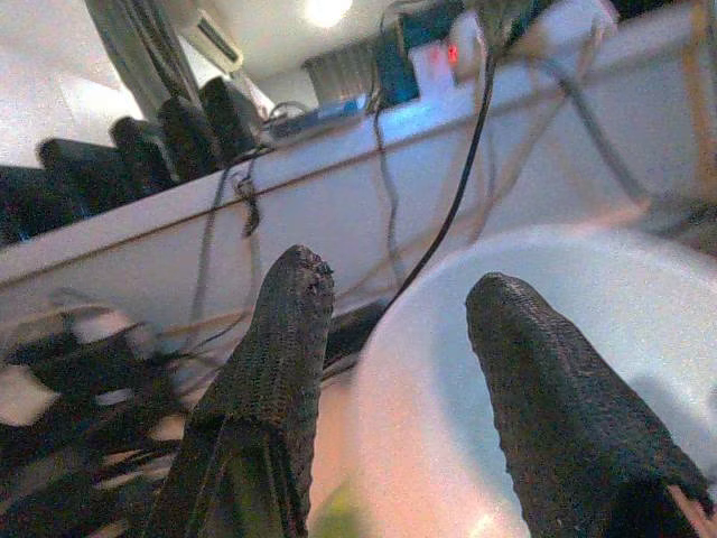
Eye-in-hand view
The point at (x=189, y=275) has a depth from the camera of 553 mm.
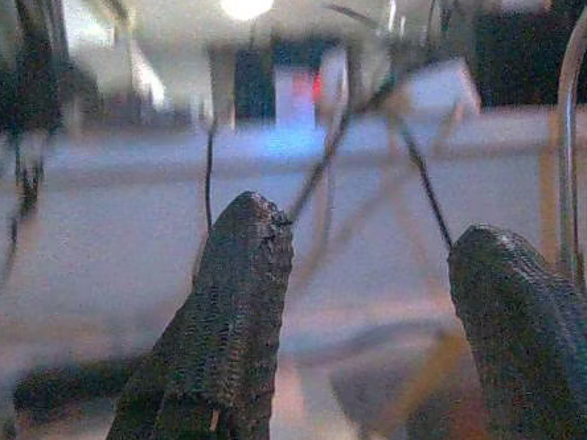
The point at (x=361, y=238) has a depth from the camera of 555 mm.
